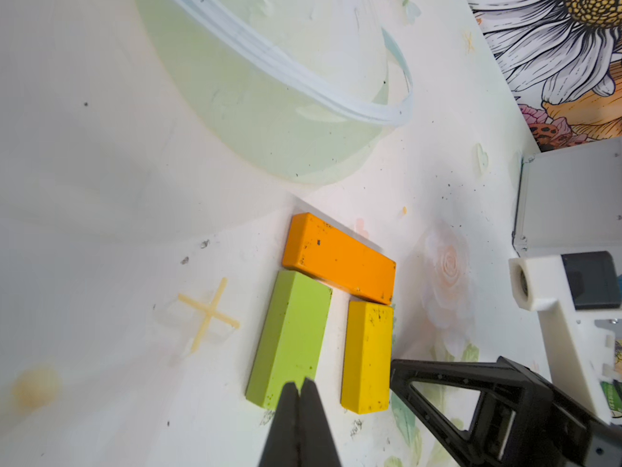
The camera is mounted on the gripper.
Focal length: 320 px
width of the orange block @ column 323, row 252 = 1 in
